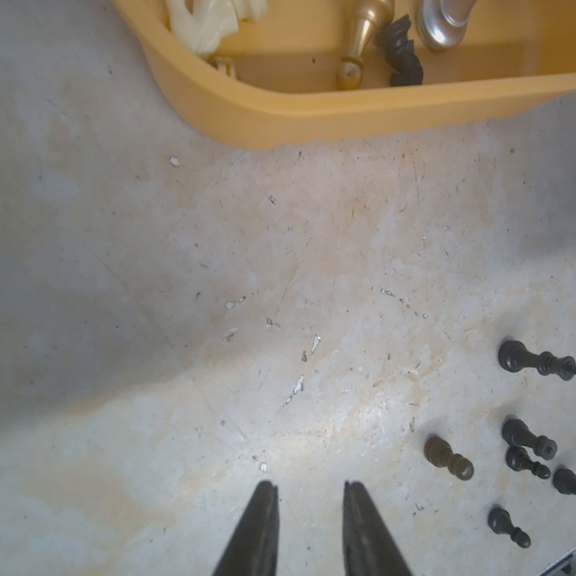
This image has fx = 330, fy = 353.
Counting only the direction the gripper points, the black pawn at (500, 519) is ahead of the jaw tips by 71mm.
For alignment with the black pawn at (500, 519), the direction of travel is right.
